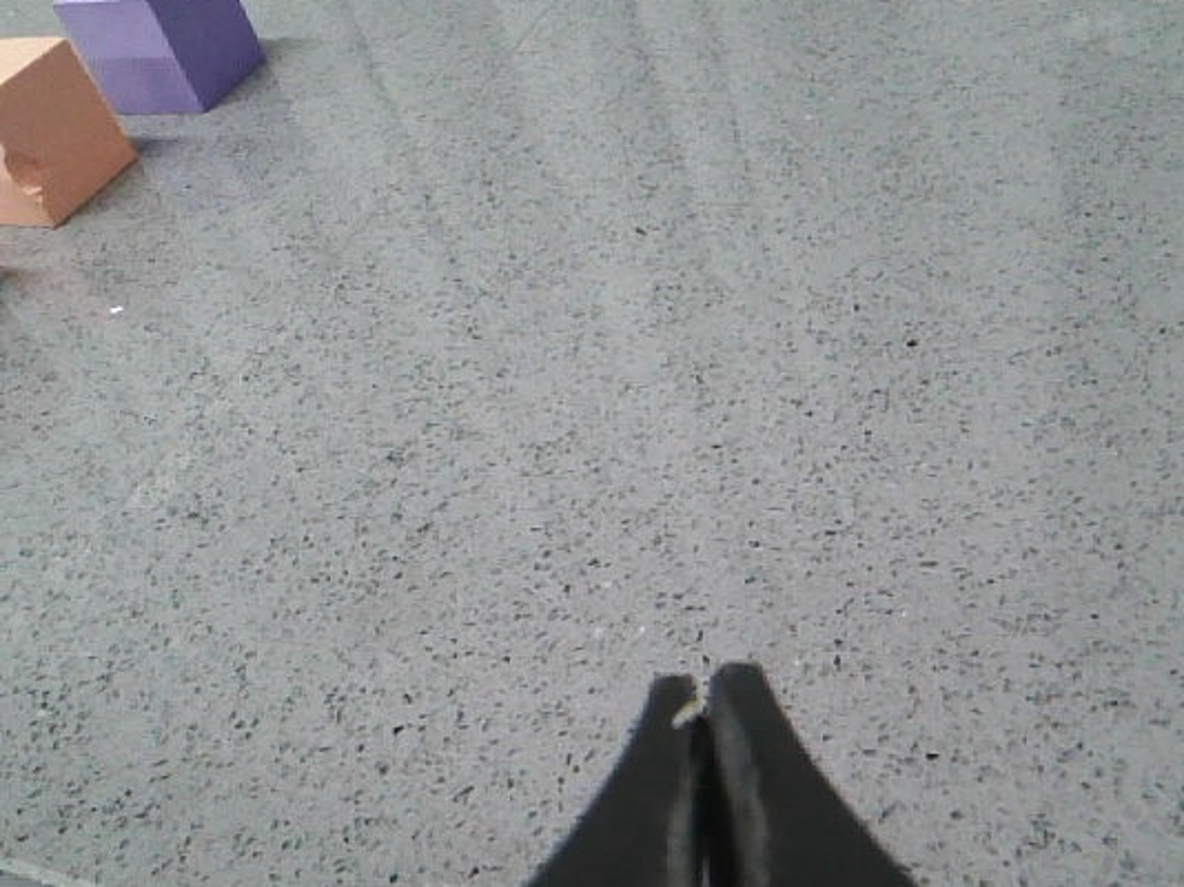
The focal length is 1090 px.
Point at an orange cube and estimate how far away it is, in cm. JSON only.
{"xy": [54, 125], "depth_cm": 49.0}
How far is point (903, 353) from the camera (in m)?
0.345
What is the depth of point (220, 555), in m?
0.330
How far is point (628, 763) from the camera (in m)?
0.092
